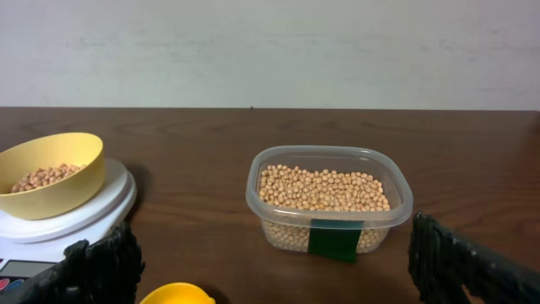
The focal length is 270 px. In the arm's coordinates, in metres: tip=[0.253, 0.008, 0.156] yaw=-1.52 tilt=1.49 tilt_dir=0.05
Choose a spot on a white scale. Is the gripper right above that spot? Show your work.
White scale: pixel (35, 240)
Where the gripper would land: below the image
Offset right in the image ≈ -0.236 m
Offset up in the image ≈ 0.126 m
Image right, in the arm's axes = (cos(yaw), sin(yaw)) = (cos(-1.52), sin(-1.52)) = (0.051, -0.999)
Image up, in the arm's axes = (-sin(yaw), cos(yaw)) = (0.999, 0.051)
Move = offset right × image right + offset up × image up = -0.236 × (0.051, -0.999) + 0.126 × (0.999, 0.051) = (0.114, 0.242) m
Target = tip + move = (0.253, 0.008) + (0.114, 0.242) = (0.367, 0.250) m
Distance to move = √(0.114² + 0.242²) = 0.268 m
Lined up (within 0.02 m)? 0.268 ≥ 0.02, so no
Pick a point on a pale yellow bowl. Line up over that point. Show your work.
Pale yellow bowl: pixel (68, 148)
Where the gripper would land: below the image
Offset right in the image ≈ -0.253 m
Offset up in the image ≈ 0.232 m
Image right, in the arm's axes = (cos(yaw), sin(yaw)) = (cos(-1.52), sin(-1.52)) = (0.051, -0.999)
Image up, in the arm's axes = (-sin(yaw), cos(yaw)) = (0.999, 0.051)
Move = offset right × image right + offset up × image up = -0.253 × (0.051, -0.999) + 0.232 × (0.999, 0.051) = (0.219, 0.265) m
Target = tip + move = (0.253, 0.008) + (0.219, 0.265) = (0.472, 0.273) m
Distance to move = √(0.219² + 0.265²) = 0.344 m
Lined up already (within 0.02 m)? 0.344 ≥ 0.02, so no
